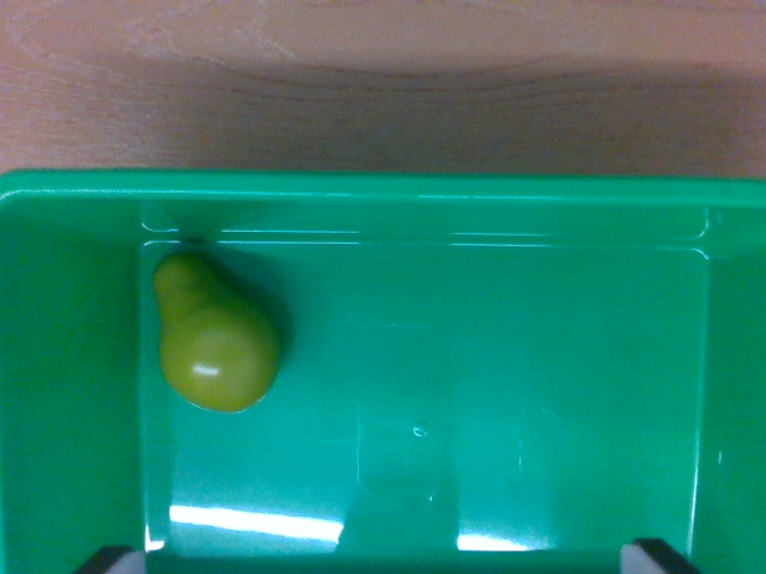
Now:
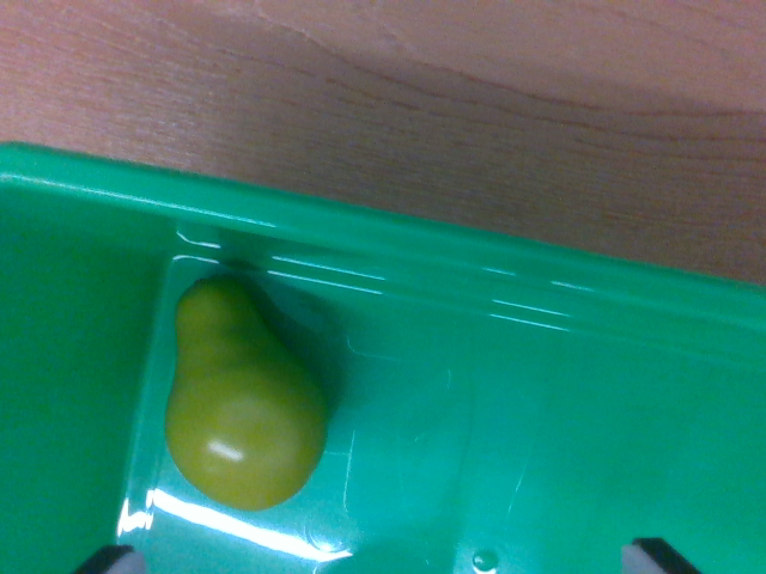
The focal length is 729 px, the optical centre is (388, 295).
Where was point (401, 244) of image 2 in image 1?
[282, 189]
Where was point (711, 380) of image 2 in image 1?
[561, 261]
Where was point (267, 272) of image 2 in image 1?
[217, 242]
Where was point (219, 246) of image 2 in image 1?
[177, 230]
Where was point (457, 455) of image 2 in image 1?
[386, 353]
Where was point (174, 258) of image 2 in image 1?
[144, 245]
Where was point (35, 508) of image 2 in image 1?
[77, 434]
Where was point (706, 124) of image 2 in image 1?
[520, 72]
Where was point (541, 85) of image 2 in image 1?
[393, 65]
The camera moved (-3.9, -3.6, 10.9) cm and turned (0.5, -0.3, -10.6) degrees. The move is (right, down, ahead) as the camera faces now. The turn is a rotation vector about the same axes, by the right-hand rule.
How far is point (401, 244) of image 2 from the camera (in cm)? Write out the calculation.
Match in image 1: (282, 189)
Lens distortion: small
With the camera's turn undone = (282, 189) rotated by (-0.5, 0.3, 10.6) degrees = (307, 178)
Shift in x = 307 - 401 = -94 px
Pixels from centre = 307 - 388 = -81 px
Depth = (focal length * move right - pixels from centre * move ahead) / shift = (729 * (-3.9) - (-81) * 10.9) / (-94) = (-2843.1 - (-882.9)) / (-94) = -1960.2 / (-94) = 20.9 cm
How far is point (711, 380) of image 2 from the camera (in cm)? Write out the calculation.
Match in image 1: (561, 261)
Lens distortion: small
With the camera's turn undone = (561, 261) rotated by (-0.5, 0.3, 10.6) degrees = (568, 300)
Shift in x = 568 - 711 = -143 px
Pixels from centre = 568 - 388 = 180 px
Depth = (focal length * move right - pixels from centre * move ahead) / shift = (729 * (-3.9) - 180 * 10.9) / (-143) = (-2843.1 - 1962) / (-143) = -4805.1 / (-143) = 33.6 cm
